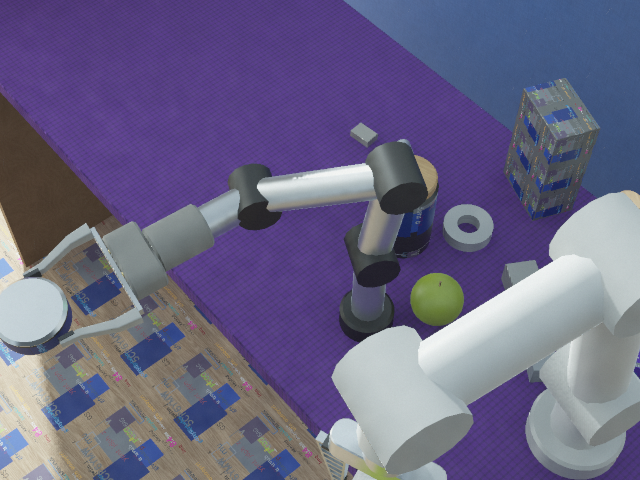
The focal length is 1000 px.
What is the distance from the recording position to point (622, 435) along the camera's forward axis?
1.208 metres

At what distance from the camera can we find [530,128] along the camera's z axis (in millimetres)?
1363

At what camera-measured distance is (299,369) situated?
1296 mm

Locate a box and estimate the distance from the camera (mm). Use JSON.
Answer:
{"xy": [550, 148], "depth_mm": 1321}

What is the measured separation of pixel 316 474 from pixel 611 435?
994 mm

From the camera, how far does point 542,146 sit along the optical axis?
134.2 cm

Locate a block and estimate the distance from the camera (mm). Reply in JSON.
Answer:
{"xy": [364, 135], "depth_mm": 1516}

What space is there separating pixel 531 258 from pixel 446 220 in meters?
0.129

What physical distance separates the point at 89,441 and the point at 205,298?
85.4 centimetres

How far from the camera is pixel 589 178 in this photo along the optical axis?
1990 millimetres

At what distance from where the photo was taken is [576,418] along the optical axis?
1114 mm

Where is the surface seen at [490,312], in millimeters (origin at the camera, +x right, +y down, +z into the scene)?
(148, 63, 871)

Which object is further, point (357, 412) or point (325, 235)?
point (325, 235)

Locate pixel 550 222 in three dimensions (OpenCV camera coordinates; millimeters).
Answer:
(331, -25, 1439)

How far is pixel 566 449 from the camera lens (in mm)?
1196

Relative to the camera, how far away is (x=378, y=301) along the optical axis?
1267 millimetres

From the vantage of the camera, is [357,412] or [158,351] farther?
[158,351]

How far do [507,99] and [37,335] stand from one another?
49.03 inches

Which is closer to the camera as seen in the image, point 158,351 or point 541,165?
point 541,165
